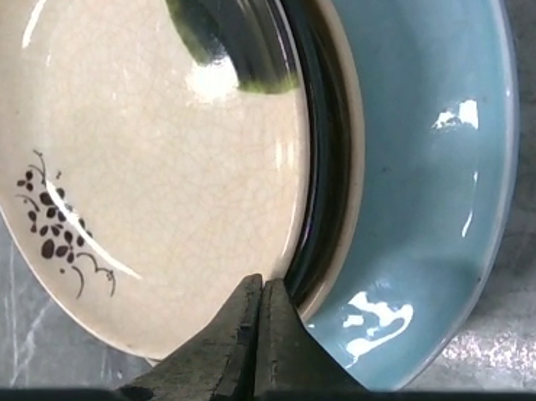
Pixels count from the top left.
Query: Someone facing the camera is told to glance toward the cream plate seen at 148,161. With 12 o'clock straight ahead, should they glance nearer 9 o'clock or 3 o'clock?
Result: 3 o'clock
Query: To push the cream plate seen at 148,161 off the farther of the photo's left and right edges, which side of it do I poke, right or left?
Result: left
